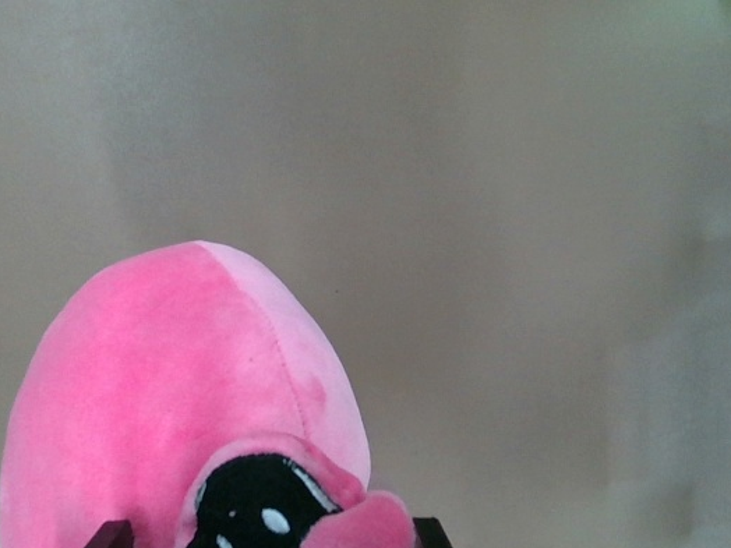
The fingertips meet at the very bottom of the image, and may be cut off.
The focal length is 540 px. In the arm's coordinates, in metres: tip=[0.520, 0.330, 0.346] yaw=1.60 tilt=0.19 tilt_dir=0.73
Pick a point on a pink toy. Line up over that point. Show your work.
Pink toy: at (184, 407)
Spot straight below the gripper: (246, 305)
Offset right in the image: about -0.023 m
Offset up in the image: about 0.045 m (as if seen from straight overhead; perspective puts the point's pixel below the landing spot)
Image right, in the arm's axes = (cos(yaw), sin(yaw)) = (cos(1.60), sin(1.60)) = (-0.029, 1.000)
Image up, in the arm's axes = (-sin(yaw), cos(yaw)) = (-1.000, -0.029)
Move = offset right * image right + offset up * image up = -0.023 * (-0.029, 1.000) + 0.045 * (-1.000, -0.029) = (-0.044, -0.024) m
Target = tip + move = (0.520, 0.330) + (-0.044, -0.024) = (0.476, 0.306) m
Length of the move = sqrt((-0.044)^2 + (-0.024)^2) = 0.050 m
Lined up to begin with (within 0.02 m)? 0.050 >= 0.02, so no
